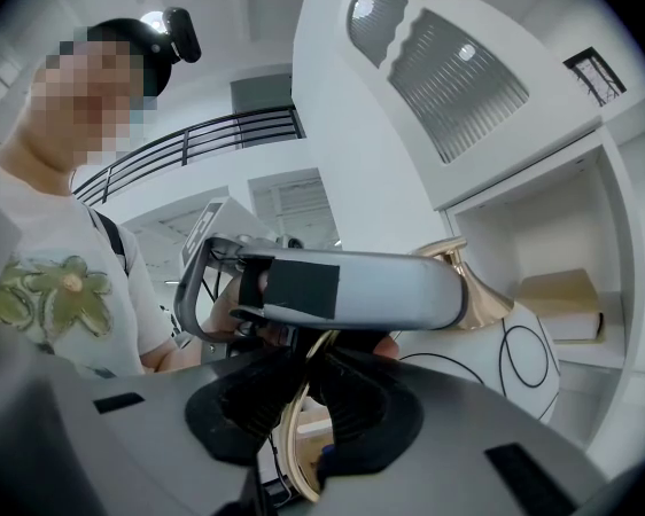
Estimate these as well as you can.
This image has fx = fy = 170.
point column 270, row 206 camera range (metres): 2.5
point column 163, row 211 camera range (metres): 1.5
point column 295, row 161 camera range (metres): 1.7
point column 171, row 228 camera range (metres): 2.2
